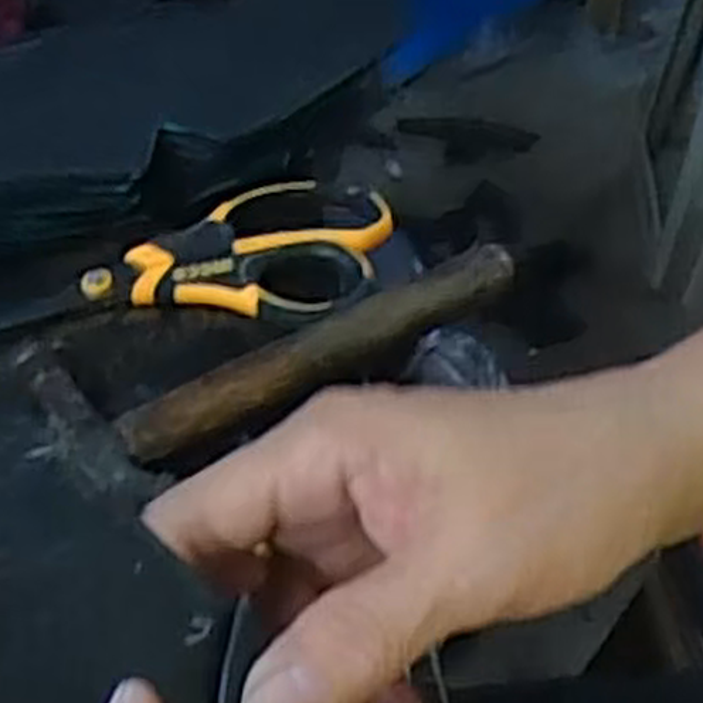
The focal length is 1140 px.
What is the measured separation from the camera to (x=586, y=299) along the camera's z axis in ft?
4.846

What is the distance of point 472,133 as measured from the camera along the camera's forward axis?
171.8 cm

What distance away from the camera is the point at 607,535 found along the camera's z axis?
0.787ft

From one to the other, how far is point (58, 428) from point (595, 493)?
0.214 metres

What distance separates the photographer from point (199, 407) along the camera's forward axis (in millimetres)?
398

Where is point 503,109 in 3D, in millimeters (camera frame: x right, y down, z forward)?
(225, -354, 1748)

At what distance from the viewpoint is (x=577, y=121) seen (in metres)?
1.742

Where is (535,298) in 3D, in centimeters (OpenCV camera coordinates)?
(24.4, -6.8, 154.6)

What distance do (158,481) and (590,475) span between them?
0.178m

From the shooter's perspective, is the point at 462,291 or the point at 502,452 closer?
the point at 502,452

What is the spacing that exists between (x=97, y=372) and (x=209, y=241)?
0.252 feet

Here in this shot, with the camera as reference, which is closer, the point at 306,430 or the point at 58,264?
the point at 306,430

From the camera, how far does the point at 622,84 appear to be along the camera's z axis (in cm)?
177.5

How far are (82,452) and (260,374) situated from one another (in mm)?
69

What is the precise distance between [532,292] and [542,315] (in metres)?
0.044

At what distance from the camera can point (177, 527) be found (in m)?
0.241

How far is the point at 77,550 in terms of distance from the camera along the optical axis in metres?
0.205

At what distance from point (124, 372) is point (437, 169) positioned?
1.304 meters

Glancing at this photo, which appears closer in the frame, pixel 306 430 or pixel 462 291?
pixel 306 430

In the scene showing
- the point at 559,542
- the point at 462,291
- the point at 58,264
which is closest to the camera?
the point at 559,542

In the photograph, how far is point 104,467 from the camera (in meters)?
0.375

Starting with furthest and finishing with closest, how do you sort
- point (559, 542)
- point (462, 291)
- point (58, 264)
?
point (58, 264) > point (462, 291) > point (559, 542)

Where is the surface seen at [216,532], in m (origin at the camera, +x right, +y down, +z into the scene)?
(-0.029, 0.039, 0.242)
